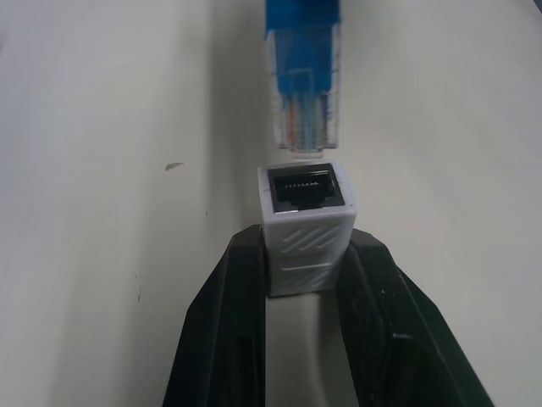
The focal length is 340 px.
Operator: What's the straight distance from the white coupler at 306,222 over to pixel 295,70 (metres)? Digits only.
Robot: 0.032
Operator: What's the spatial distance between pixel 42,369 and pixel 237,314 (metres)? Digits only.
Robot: 0.064
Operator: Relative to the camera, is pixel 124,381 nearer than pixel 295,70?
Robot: no
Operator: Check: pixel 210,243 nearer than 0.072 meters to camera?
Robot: no
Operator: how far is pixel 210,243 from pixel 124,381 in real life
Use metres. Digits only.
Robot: 0.043
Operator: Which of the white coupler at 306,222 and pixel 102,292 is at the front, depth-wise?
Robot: white coupler at 306,222
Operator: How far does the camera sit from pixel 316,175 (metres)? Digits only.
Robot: 0.079
